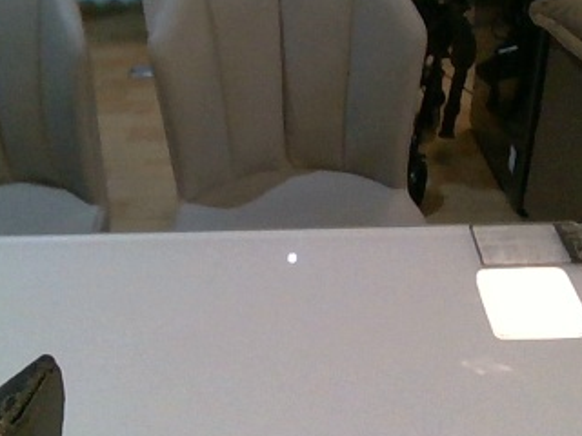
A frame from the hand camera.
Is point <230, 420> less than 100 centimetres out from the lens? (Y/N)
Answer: Y.
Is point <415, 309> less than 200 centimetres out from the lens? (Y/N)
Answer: Y.
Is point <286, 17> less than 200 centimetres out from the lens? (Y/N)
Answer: Y.
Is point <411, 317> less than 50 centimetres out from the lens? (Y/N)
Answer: N.
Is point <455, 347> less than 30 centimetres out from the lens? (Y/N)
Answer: N.
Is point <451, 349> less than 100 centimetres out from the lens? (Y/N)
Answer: Y.
